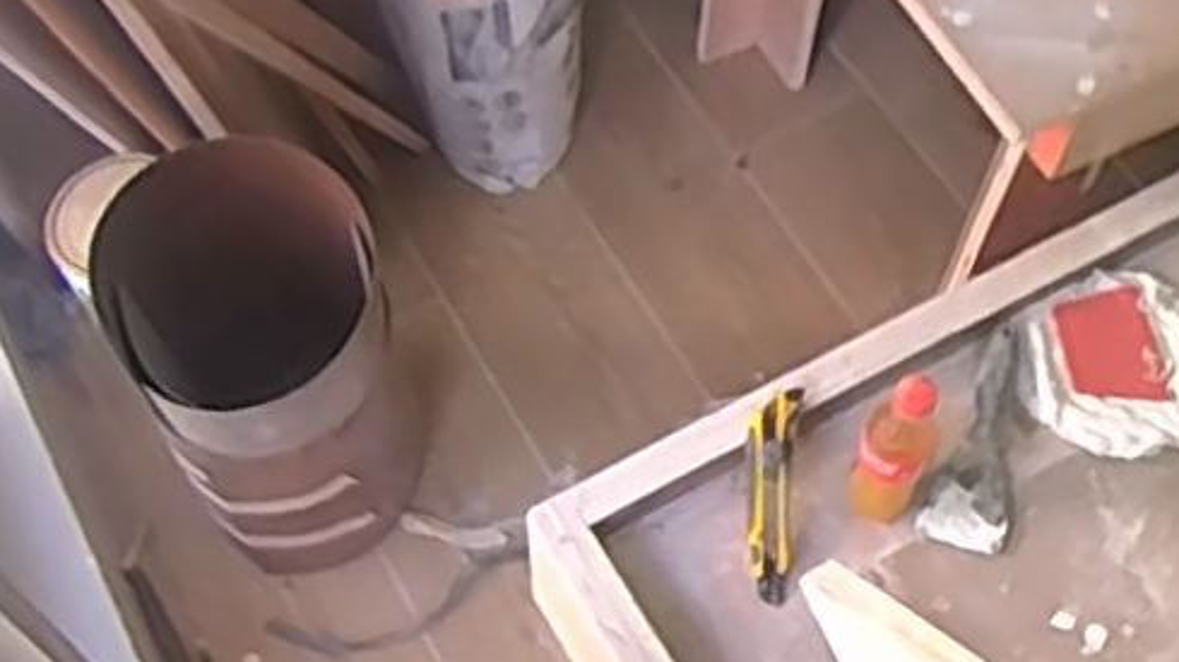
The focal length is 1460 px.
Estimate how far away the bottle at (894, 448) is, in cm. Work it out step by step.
Edge pixels: (925, 375), (869, 521)
True size ~ 11.9 cm
Size in the image = sqrt((925 - 869)**2 + (521 - 375)**2) = 156 px
Depth = focal length * true size / size in the image = 1460 * 11.9 / 156 = 111.4 cm
